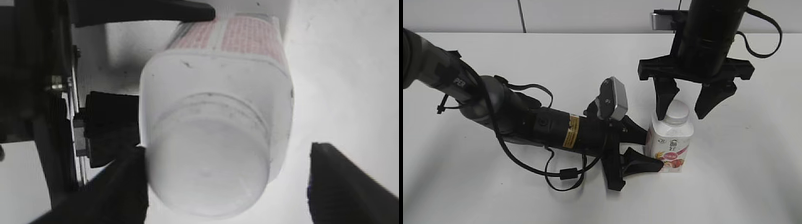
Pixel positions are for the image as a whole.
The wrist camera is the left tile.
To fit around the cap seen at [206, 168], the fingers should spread 1.4 inches.
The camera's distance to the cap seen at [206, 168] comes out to 4.1 inches.
